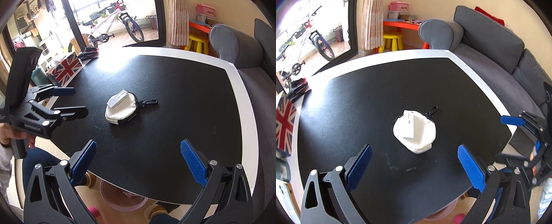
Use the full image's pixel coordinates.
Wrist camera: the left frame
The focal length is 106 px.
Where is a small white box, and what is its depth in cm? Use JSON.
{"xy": [117, 101], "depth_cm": 24.6}
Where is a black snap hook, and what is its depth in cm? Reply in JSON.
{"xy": [149, 103], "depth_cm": 25.1}
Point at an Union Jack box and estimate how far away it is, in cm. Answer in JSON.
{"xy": [66, 68], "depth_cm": 38.4}
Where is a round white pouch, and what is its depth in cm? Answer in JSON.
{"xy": [120, 112], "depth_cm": 23.5}
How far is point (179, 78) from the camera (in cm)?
29.3
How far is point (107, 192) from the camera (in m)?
0.371
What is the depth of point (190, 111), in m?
0.226
